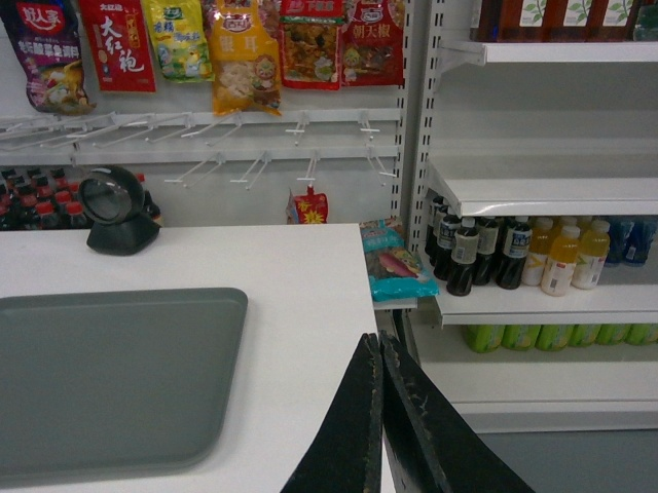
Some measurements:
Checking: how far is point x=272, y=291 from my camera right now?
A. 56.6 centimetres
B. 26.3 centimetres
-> A
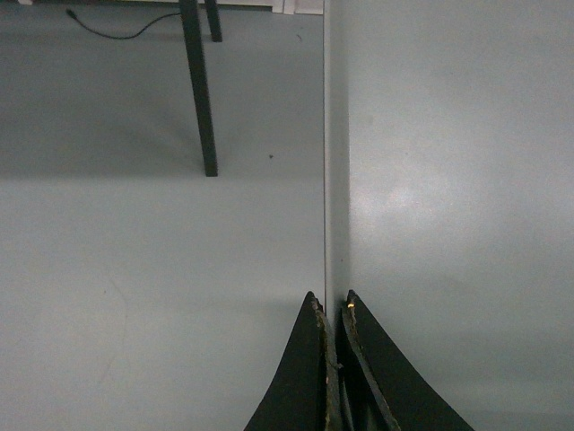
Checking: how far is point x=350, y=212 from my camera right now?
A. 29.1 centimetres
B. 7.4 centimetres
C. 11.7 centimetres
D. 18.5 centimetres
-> C
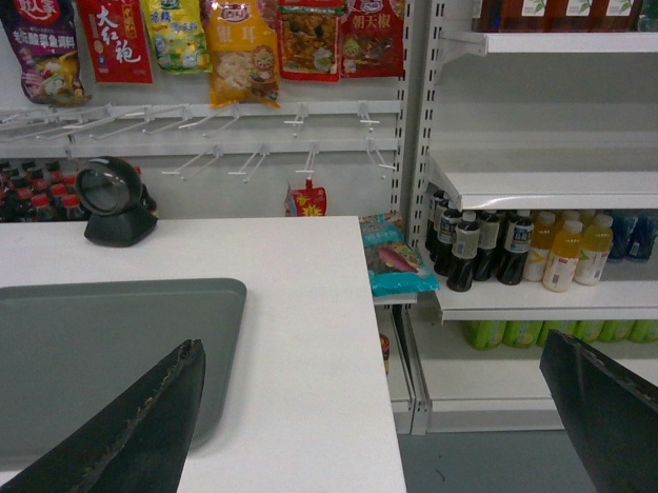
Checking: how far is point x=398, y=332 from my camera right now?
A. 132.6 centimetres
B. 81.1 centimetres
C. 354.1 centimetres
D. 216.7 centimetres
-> A
